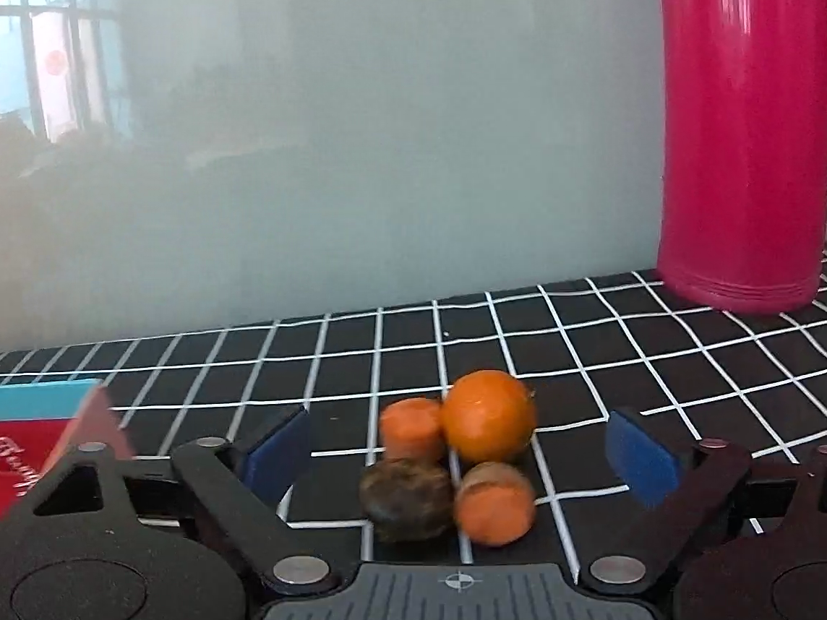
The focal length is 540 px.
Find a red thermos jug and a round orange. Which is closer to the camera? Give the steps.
Red thermos jug: pixel (755, 93), depth: about 29.1 cm
Round orange: pixel (486, 412), depth: about 22.2 cm
Compare the depths: 22.2 < 29.1
Closer: round orange
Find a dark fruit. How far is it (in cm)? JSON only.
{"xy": [406, 498], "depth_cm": 19.0}
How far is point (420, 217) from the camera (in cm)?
41.0
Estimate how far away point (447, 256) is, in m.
0.424
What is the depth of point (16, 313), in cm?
39.3
